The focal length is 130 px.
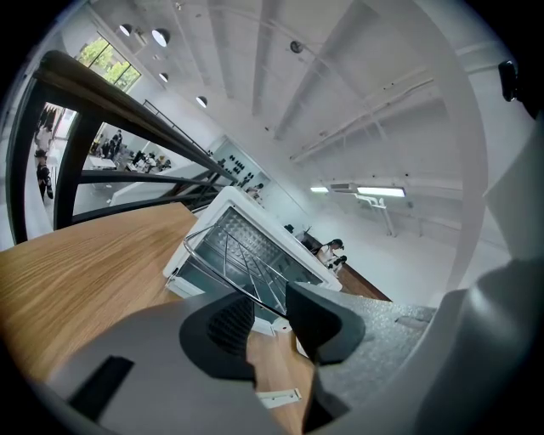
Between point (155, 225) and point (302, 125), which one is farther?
point (302, 125)

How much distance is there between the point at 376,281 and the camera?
7.576 feet

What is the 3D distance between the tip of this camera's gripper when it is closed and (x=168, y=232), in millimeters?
430

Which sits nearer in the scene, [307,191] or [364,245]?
[364,245]

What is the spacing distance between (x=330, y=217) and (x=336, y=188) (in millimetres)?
2103

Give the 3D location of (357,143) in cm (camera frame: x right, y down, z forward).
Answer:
(197.5, -173.0, 236.3)

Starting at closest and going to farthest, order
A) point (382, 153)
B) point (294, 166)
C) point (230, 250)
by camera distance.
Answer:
1. point (230, 250)
2. point (382, 153)
3. point (294, 166)

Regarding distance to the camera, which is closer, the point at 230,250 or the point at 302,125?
the point at 230,250

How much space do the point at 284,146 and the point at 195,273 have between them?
6101mm

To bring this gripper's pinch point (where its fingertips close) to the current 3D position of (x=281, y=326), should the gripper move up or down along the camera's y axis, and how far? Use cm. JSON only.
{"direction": "down", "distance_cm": 28.8}

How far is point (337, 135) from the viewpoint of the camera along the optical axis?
249.7 centimetres

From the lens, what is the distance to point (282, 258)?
533 mm

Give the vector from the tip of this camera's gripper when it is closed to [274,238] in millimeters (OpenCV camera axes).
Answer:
(1, -14, 148)

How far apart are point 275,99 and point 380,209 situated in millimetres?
4274

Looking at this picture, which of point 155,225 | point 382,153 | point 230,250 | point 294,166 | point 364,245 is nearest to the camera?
point 155,225

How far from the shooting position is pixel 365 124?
1.70m

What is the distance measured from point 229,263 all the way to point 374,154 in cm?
335.4

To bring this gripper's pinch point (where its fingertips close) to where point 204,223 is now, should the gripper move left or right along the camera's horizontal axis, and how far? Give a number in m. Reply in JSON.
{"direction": "left", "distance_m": 0.128}

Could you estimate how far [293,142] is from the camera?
452.0 centimetres

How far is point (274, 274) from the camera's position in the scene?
502 mm

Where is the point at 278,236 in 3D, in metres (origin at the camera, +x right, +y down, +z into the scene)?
(0.016, 0.035, 0.254)

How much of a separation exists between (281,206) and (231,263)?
5.46 m

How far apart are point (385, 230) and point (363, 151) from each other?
220.6cm

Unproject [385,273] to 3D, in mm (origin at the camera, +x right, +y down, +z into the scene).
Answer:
(2623, 1260, 2238)

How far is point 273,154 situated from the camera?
5395mm

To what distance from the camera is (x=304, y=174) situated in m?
5.68

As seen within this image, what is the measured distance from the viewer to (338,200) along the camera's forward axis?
462.6 cm
